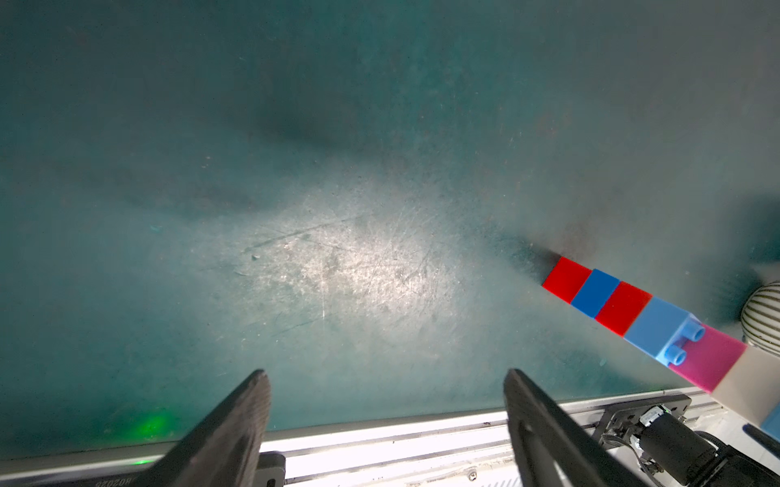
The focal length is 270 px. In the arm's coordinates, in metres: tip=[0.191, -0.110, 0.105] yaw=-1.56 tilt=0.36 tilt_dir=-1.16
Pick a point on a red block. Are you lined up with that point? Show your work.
Red block: pixel (567, 278)
Going straight down, the gripper lands at: (340, 273)
Gap right in the image ≈ 0.186 m
Gap up in the image ≈ -0.027 m
Image right, in the arm's axes = (cos(yaw), sin(yaw)) = (cos(-1.56), sin(-1.56)) = (0.011, -1.000)
Image up, in the arm's axes = (-sin(yaw), cos(yaw)) = (1.000, 0.011)
Move = gap right × image right + gap up × image up = 0.186 × (0.011, -1.000) + (-0.027) × (1.000, 0.011) = (-0.025, -0.186) m
New position = tip + move = (0.191, -0.110) + (-0.025, -0.186) = (0.166, -0.296) m
Distance to move = √((-0.025)² + (-0.186)²) = 0.188 m
Lined up (within 0.02 m)? 0.188 ≥ 0.02, so no
